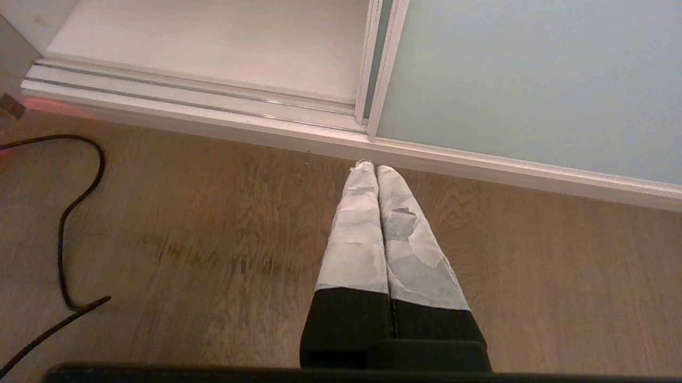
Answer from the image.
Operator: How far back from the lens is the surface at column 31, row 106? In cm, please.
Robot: About 80cm.
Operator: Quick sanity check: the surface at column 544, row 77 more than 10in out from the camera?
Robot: yes
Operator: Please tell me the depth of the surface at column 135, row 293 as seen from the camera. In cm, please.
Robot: 67cm from the camera.
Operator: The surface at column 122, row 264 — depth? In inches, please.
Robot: 27in from the camera.
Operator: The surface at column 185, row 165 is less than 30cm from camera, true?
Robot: no
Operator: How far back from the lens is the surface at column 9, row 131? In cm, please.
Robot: Depth: 79cm.
